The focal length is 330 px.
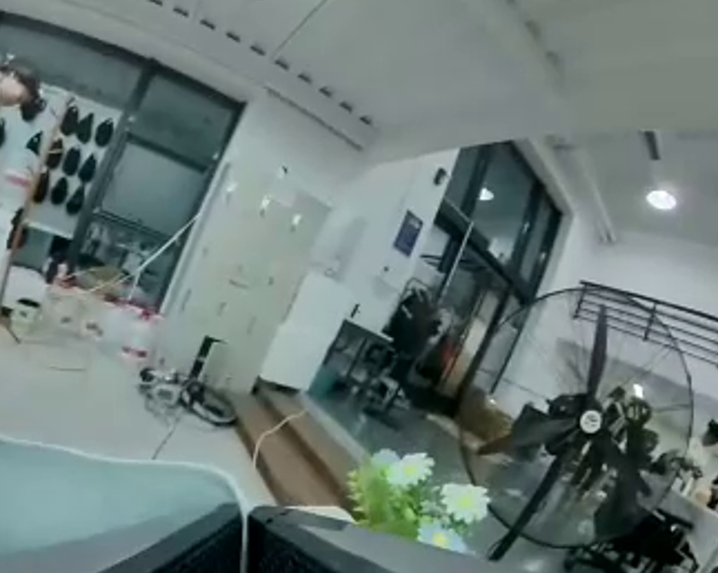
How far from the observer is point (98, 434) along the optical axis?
1196mm

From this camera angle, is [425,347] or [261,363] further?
[425,347]

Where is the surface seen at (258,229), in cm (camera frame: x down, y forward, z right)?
(-44.9, 250.6, -74.0)

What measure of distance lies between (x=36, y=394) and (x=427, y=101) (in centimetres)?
339.4

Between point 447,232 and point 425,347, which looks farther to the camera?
point 447,232

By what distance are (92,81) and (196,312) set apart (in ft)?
7.617

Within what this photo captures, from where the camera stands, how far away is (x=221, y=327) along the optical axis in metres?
2.414

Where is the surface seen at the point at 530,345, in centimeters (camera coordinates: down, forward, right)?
(97.6, 620.6, 317.0)

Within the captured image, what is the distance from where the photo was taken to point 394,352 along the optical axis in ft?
12.956

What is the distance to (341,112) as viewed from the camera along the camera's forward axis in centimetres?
316.5

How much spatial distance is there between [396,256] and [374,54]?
205.2 centimetres

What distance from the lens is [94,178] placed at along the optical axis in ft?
7.458

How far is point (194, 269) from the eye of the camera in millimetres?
2252

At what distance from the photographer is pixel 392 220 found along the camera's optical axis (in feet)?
12.404

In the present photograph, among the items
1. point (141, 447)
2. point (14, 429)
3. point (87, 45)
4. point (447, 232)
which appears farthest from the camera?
point (447, 232)

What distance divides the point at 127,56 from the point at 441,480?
4.386m

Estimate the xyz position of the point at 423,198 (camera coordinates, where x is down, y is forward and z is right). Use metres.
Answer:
(-1.000, 4.020, 0.752)

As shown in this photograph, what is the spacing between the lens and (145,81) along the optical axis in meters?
2.441

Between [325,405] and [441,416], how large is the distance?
282.0cm

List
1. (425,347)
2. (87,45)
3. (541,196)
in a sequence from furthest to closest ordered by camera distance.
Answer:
(541,196) → (425,347) → (87,45)

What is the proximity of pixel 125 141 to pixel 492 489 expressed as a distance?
4.351 m

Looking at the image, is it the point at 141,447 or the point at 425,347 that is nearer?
the point at 141,447

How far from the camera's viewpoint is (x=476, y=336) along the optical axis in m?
5.541
